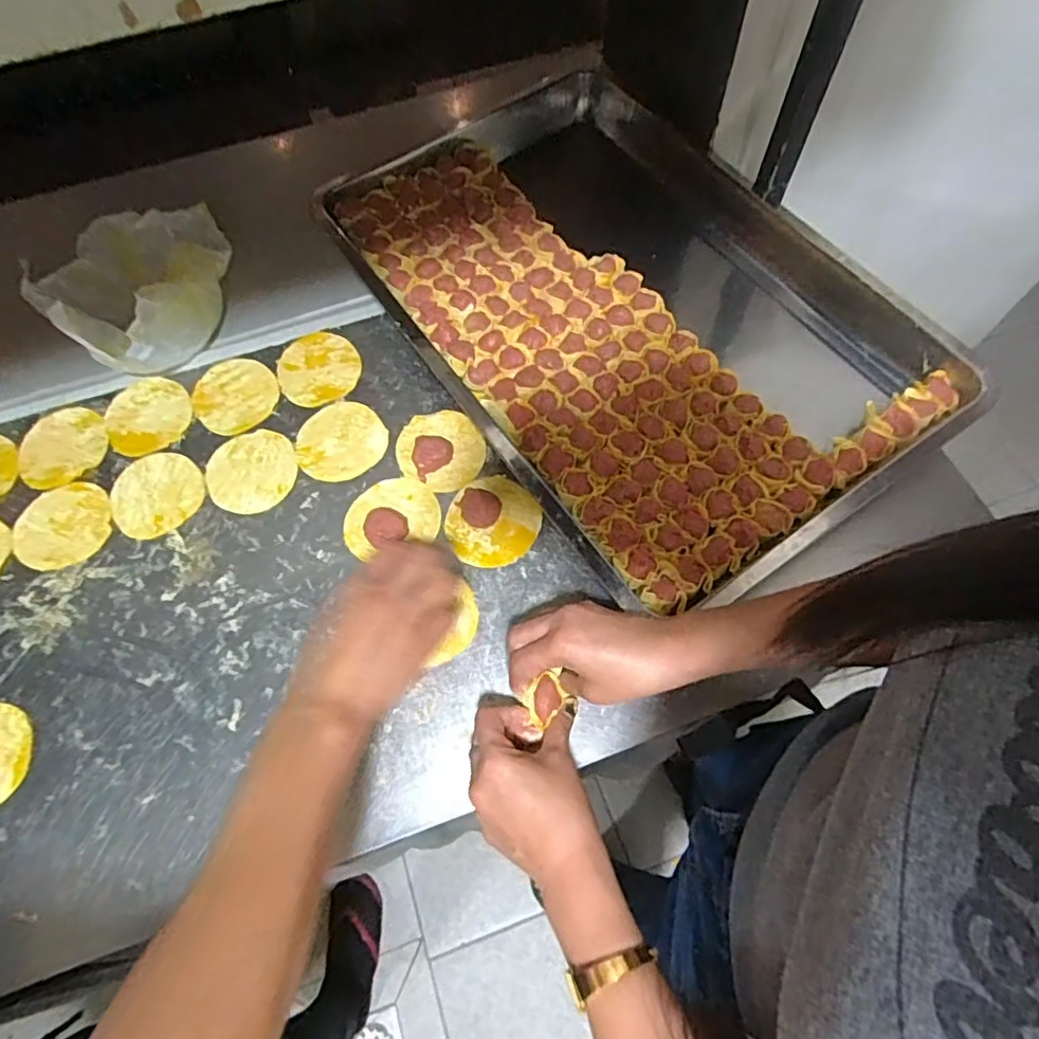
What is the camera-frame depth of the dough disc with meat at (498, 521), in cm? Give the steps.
Opposite edges: (443, 521), (542, 521)
Physical span parallel to the image plane: about 8.6 cm
Apparent span = 542 - 443 = 99 px
Focal length: about 620 px
Distance from the camera = focal length * physical span / apparent span = 620 * 8.6 / 99 = 53.9 cm
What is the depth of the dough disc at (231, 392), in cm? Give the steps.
Opposite edges: (192, 397), (279, 397)
Physical span parallel to the image plane: about 8.7 cm
Apparent span = 279 - 192 = 87 px
Distance from the camera = focal length * physical span / apparent span = 620 * 8.7 / 87 = 62.0 cm
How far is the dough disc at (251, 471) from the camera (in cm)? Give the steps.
Opposite edges: (205, 471), (298, 471)
Physical span parallel to the image plane: about 8.6 cm
Apparent span = 298 - 205 = 93 px
Distance from the camera = focal length * physical span / apparent span = 620 * 8.6 / 93 = 57.3 cm
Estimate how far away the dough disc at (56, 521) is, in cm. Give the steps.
Opposite edges: (12, 529), (113, 529)
Physical span parallel to the image plane: about 9.1 cm
Apparent span = 113 - 12 = 101 px
Distance from the camera = focal length * physical span / apparent span = 620 * 9.1 / 101 = 55.9 cm
